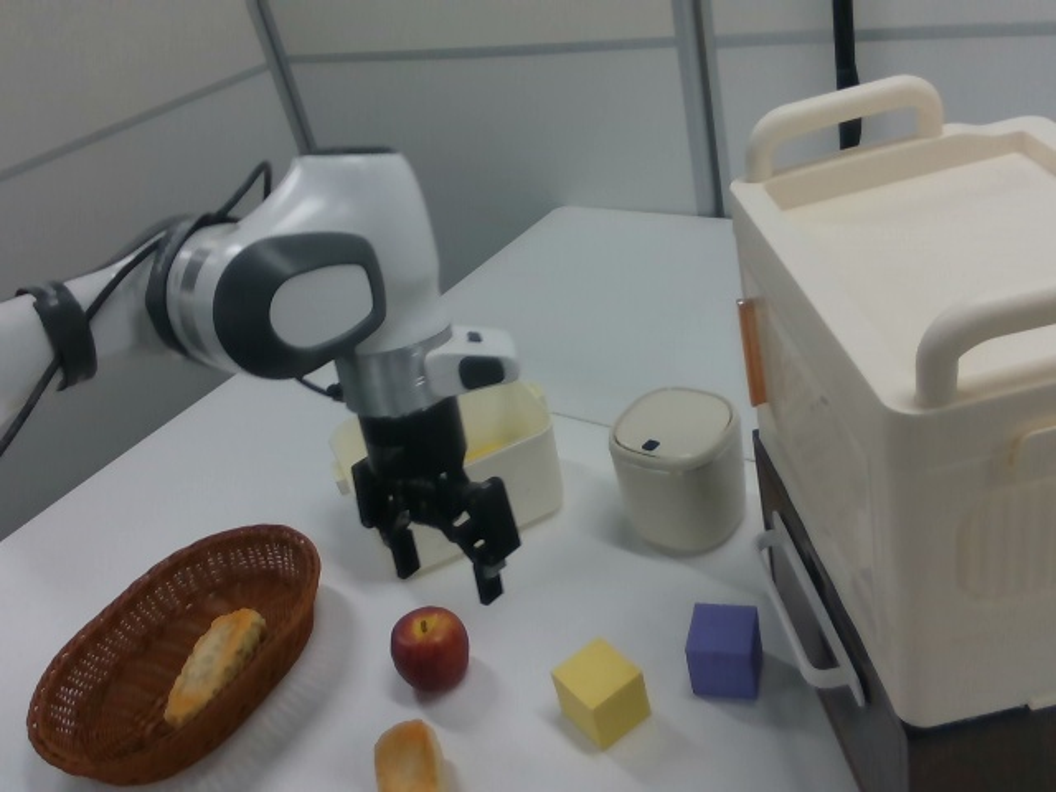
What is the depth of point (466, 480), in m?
0.74
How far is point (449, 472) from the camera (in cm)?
73.2
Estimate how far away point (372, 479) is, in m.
0.80
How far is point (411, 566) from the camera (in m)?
0.83
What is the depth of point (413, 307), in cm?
68.1
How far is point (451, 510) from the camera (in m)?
0.74
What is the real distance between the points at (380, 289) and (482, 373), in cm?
9.9
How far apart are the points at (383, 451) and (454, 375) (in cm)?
7.8
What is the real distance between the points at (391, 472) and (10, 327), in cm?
26.4
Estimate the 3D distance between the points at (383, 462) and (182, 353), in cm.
15.8
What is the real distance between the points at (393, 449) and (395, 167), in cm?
19.8
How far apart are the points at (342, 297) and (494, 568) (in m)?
0.25
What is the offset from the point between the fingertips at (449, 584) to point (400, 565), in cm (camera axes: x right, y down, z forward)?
-4.2, -1.3, 1.6
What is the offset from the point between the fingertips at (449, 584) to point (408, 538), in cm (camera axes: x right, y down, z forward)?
-3.5, -3.4, 2.0
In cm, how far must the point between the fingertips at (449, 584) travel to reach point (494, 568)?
6.0
